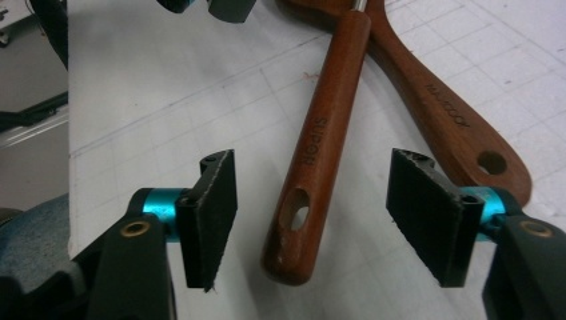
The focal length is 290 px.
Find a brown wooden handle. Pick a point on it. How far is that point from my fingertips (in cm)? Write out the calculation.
Where the fingertips would meet: at (306, 176), depth ~ 11.2 cm
Brown wooden handle: at (321, 140), depth ~ 10.9 cm
Forward = object depth - fingertip depth = 10.9 - 11.2 = -0.3 cm
Right of the fingertips ~ 0.5 cm
Down from the fingertips ~ -1.4 cm
Straight-line distance = sqrt(forward**2 + right**2 + down**2) = sqrt((-0.3)**2 + 0.5**2 + (-1.4)**2) = 1.5 cm
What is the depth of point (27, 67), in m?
1.364
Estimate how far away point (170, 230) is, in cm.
7.3
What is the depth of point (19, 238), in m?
0.223
